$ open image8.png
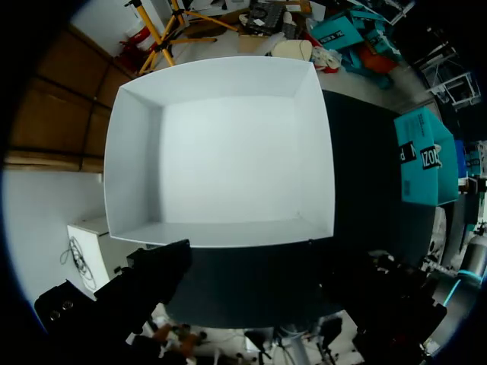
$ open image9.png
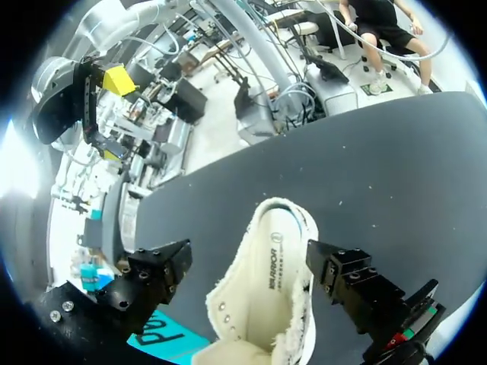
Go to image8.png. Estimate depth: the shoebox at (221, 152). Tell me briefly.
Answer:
34 centimeters, roughly.
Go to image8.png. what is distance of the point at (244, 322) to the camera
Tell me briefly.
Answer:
About 35 centimeters.
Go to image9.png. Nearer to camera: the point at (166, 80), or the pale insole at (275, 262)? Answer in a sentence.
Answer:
The closer one is the pale insole at (275, 262).
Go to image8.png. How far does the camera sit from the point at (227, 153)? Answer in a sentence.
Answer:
I'd estimate 34 centimeters.
